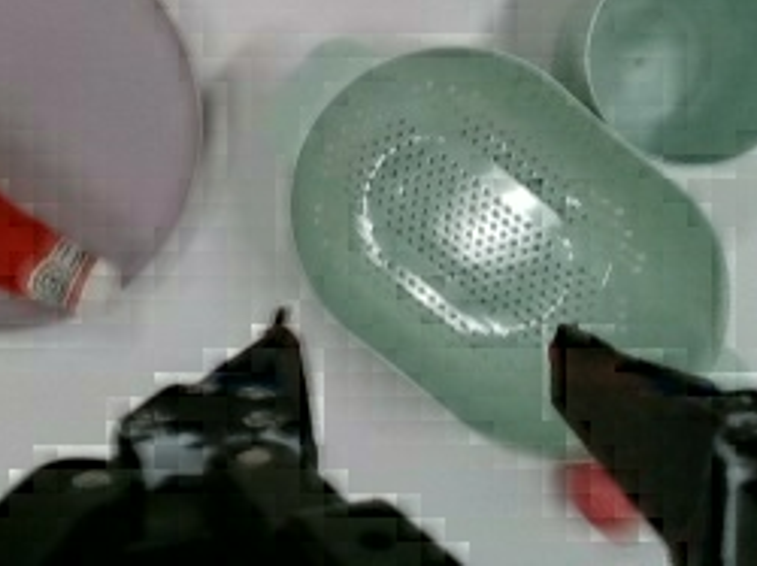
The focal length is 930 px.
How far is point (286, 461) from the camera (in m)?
0.11
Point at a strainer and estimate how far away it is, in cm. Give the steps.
Pixel: (507, 234)
Edges: (403, 370), (607, 130)
Span in pixels = sqrt((607 - 403)^2 + (370 - 130)^2) = 315 px
Physical span ≈ 17.1 cm
Depth = focal length * physical span / span in pixels = 930 * 17.1 / 315 = 50.5 cm
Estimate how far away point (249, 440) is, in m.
0.11
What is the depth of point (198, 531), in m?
0.10
